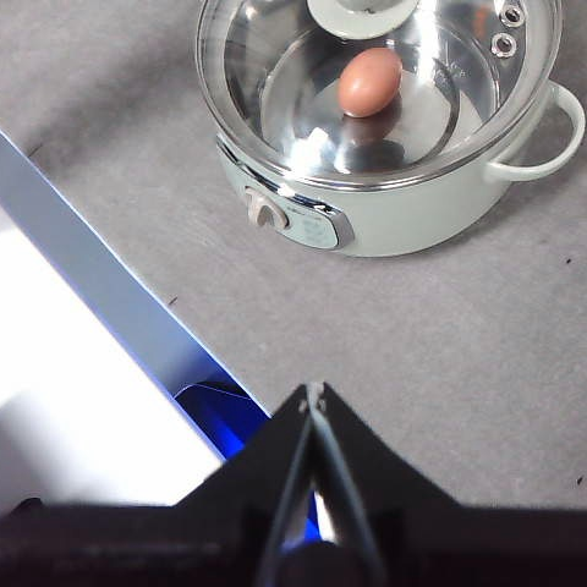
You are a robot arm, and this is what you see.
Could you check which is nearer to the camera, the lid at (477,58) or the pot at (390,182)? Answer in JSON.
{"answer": "pot"}
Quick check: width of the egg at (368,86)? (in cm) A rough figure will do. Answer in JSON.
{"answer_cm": 5}
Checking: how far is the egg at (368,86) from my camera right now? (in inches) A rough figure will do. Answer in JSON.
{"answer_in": 16}
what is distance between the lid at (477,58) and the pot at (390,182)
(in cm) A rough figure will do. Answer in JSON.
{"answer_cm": 15}
